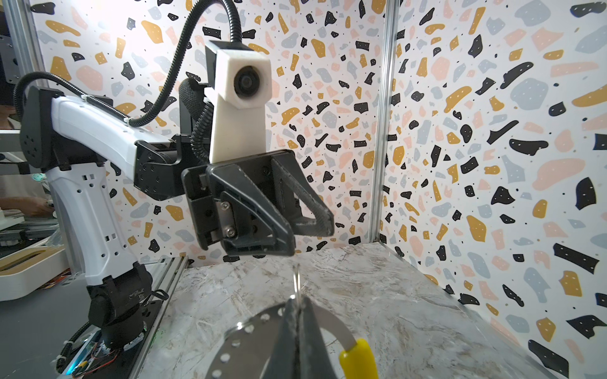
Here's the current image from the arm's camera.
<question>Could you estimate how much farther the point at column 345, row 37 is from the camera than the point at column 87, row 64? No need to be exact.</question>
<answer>About 159mm.</answer>
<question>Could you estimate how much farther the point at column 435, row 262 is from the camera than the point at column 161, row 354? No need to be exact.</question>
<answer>About 231mm.</answer>
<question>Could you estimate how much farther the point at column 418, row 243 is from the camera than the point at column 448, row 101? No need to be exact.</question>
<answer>About 118mm.</answer>
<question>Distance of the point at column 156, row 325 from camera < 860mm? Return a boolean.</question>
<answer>True</answer>
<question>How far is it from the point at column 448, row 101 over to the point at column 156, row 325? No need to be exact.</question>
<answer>About 893mm.</answer>
